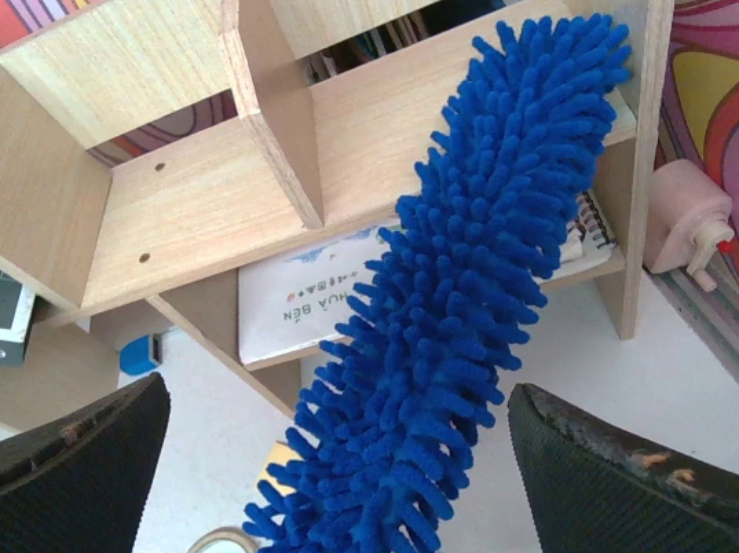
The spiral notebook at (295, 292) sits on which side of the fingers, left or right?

Should be left.

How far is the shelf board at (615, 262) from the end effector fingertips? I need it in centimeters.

The shelf board at (615, 262) is 31.7cm away.

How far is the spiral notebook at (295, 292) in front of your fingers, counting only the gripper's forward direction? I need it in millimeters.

Roughly 240mm ahead of the tips.

